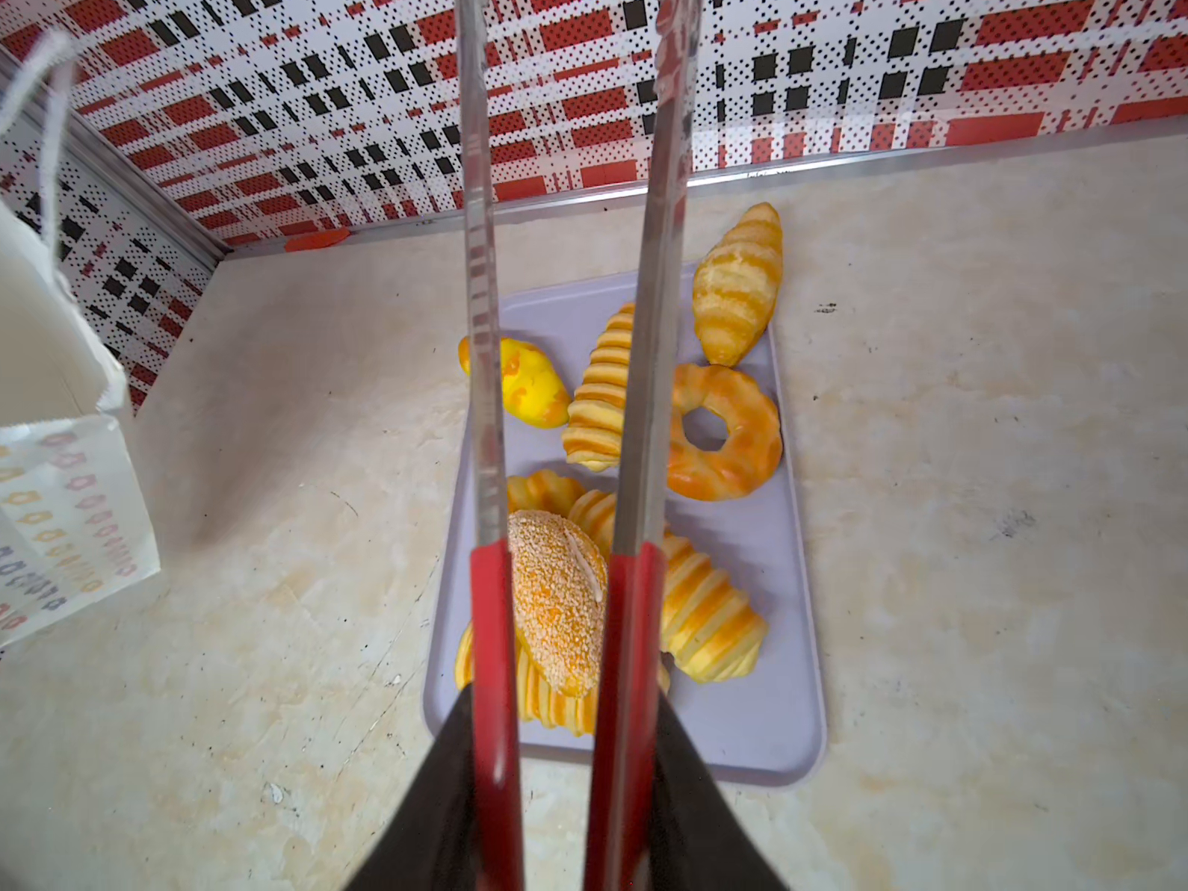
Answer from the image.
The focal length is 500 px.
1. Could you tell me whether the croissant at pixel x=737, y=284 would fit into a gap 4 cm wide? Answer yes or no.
no
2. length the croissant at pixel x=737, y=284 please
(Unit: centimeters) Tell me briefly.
Around 13.4 cm long.
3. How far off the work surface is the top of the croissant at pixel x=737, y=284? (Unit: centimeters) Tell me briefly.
Its top is 6.1 cm up.
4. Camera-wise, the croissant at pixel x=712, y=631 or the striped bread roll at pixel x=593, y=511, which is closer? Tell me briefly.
The croissant, I think.
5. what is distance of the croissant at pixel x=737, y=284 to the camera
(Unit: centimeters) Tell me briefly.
Maybe 38.6 cm.
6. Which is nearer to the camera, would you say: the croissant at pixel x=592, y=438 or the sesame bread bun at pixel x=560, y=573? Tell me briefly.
That would be the sesame bread bun.
